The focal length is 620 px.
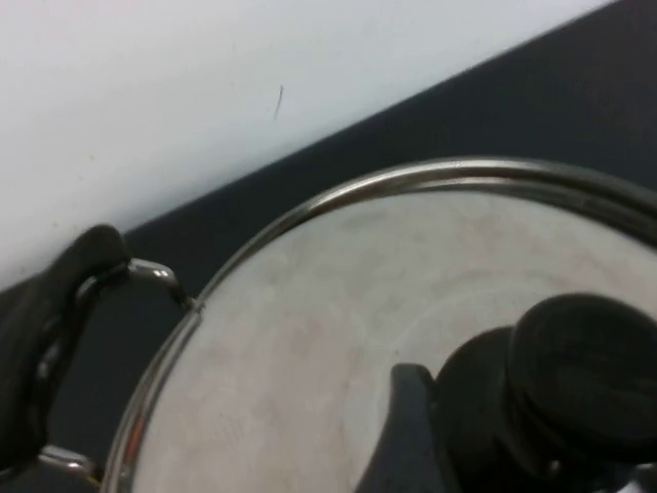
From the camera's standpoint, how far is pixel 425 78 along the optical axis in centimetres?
44.0

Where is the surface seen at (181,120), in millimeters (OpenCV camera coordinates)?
(-84, -78, 363)

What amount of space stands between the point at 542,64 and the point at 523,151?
0.09 m

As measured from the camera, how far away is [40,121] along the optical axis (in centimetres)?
31.7

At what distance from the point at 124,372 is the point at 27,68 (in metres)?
0.17

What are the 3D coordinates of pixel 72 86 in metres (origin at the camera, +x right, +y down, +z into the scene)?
(-0.126, -0.084, 0.313)

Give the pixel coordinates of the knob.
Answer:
[590, 375]

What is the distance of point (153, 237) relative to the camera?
16.03 inches

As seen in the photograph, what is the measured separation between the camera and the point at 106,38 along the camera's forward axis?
0.994 ft

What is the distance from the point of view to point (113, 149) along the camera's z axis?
0.35 metres

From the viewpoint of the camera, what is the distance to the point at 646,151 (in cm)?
42.2

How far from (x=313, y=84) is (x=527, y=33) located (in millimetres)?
178

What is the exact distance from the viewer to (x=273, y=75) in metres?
0.37

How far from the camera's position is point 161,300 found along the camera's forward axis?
38.8 centimetres

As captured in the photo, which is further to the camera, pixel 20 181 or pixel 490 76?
pixel 490 76

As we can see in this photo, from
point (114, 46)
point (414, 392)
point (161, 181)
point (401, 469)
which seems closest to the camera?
point (401, 469)

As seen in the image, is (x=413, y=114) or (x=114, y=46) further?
(x=413, y=114)

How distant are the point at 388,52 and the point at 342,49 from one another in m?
0.04
